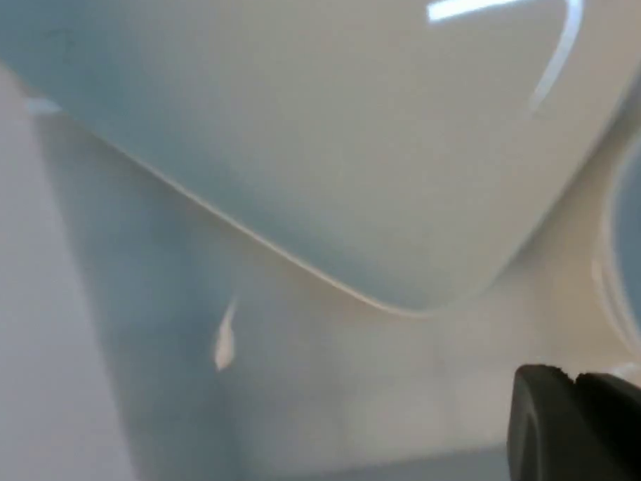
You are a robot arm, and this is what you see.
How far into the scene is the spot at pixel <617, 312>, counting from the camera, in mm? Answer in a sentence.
The spot at pixel <617, 312> lies at roughly 240mm from the camera.
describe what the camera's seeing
A blurry close-up of a large, shiny, pale item with a rounded corner over a grey-blue surface, with a round-rimmed item at the right and black gripper tips at the lower right.
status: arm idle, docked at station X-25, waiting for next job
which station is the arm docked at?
station X-25
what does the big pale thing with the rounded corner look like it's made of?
It looks like glossy ceramic or smooth hard plastic.
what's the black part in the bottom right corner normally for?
gripping and holding objects
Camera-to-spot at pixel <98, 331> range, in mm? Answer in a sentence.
The spot at pixel <98, 331> appears at a camera distance of 273mm.
